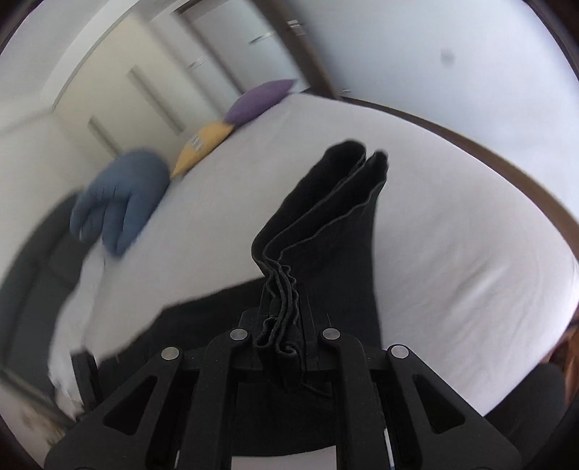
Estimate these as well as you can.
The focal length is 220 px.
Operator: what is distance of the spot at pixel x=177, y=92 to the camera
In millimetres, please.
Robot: It's roughly 1770 mm from the lens.
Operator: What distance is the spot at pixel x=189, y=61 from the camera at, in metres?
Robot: 1.971 m or so.
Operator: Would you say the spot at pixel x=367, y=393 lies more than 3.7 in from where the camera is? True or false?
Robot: False.
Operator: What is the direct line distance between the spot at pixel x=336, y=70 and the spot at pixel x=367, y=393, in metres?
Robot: I get 2.384 m.
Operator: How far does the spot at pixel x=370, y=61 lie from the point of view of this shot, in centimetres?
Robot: Roughly 123.1 cm.
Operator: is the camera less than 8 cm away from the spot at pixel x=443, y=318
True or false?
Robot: False.
